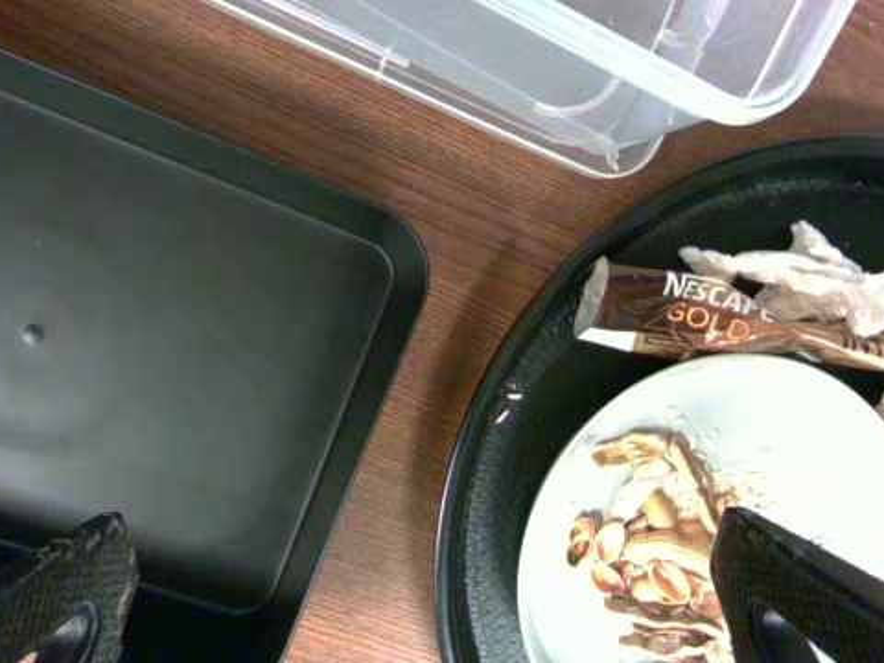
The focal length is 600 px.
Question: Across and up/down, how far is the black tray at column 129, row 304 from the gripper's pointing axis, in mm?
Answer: The alignment correction needed for the black tray at column 129, row 304 in the gripper's frame is 119 mm to the left and 23 mm down.

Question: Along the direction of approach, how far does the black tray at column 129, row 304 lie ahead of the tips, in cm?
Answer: Still 14.8 cm.

